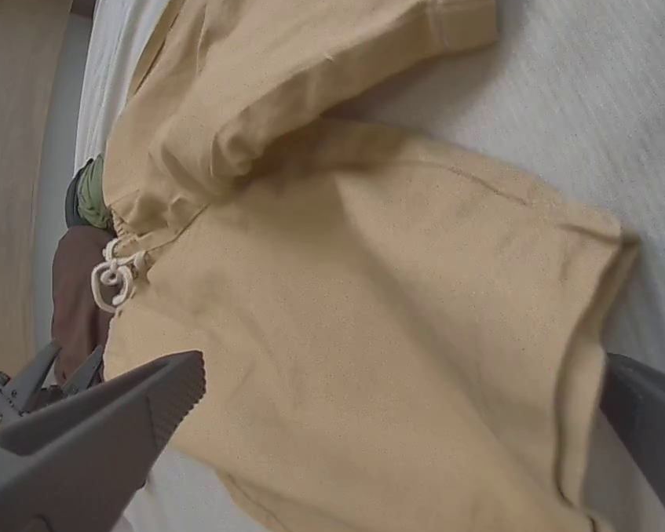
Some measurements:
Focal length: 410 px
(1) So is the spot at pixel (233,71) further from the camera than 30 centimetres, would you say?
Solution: no
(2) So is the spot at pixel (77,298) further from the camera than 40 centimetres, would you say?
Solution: yes
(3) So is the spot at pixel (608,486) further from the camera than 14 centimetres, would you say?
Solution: no
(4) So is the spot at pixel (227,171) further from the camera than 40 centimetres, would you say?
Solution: no
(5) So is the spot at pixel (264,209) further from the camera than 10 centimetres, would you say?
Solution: yes
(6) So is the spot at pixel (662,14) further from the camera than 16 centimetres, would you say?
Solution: no
